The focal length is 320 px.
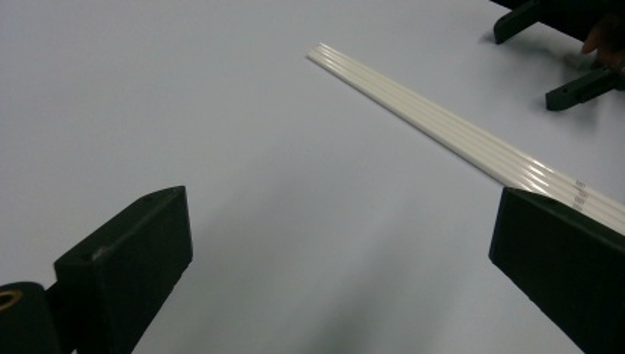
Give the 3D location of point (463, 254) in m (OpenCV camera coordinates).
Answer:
(0.083, 0.042, 0.176)

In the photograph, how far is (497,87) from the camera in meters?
0.269

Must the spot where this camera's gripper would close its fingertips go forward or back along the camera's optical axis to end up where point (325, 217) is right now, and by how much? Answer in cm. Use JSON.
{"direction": "forward", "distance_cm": 6.4}

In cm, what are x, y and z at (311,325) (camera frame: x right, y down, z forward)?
(0.0, 6.7, 14.5)

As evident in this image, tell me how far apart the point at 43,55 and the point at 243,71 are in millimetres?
136

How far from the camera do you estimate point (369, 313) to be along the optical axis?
15.2 cm

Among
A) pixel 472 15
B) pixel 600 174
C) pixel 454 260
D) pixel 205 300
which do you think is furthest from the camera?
pixel 472 15

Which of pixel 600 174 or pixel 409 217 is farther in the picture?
pixel 600 174

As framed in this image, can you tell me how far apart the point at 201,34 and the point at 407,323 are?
25.1 centimetres

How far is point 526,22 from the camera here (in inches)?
11.58

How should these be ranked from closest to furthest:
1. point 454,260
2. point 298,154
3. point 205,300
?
point 205,300 → point 454,260 → point 298,154

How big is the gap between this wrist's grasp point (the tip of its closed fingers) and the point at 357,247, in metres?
0.065

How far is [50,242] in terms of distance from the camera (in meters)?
0.149

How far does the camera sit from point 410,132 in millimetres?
225

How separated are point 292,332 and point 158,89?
17.6 centimetres

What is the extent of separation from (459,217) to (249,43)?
0.665 feet

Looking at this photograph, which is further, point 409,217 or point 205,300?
point 409,217

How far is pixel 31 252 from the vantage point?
145 mm

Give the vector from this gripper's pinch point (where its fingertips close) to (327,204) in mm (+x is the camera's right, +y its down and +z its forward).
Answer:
(-1, 8, 69)

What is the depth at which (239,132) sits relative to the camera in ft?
0.668

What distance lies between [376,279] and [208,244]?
86mm

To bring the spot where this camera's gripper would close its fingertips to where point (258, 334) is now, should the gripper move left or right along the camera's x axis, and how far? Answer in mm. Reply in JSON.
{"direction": "left", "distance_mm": 33}

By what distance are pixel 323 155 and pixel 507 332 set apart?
134 mm

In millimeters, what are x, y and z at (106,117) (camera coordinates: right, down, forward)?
(-127, -37, 196)

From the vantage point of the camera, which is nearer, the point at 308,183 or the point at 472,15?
the point at 308,183

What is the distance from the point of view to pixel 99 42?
0.235 meters

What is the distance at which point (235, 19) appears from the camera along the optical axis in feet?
0.902
